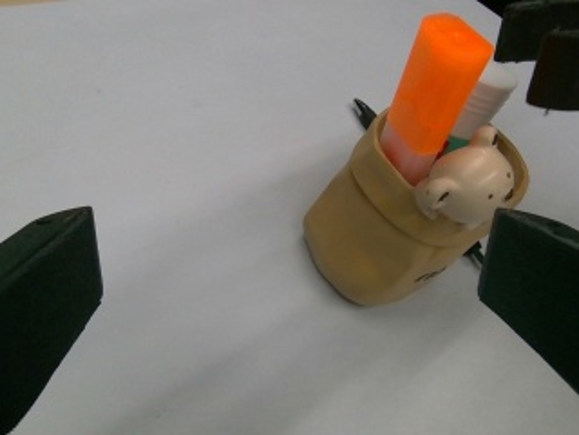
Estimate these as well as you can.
Query: Would you say the surface at (x=201, y=285) lies more than 40 cm from where the camera is?
Result: No.
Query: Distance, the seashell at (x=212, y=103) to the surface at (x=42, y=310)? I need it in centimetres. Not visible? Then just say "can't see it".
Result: can't see it
Query: Give the pixel coordinates of a cream bear-head charm. Not visible? Then just say "can't see it".
Result: (x=464, y=185)
